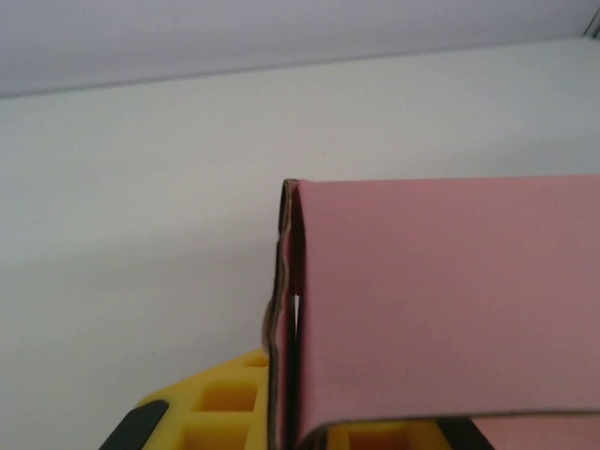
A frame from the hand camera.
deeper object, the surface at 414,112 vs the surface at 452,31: the surface at 452,31
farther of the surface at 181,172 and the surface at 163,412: the surface at 181,172
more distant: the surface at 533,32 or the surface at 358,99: the surface at 533,32
